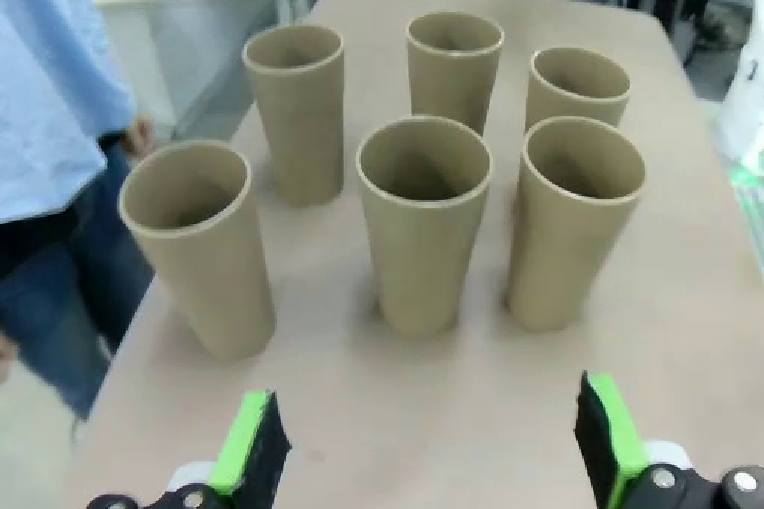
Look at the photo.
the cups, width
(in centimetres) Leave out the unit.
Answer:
7.4
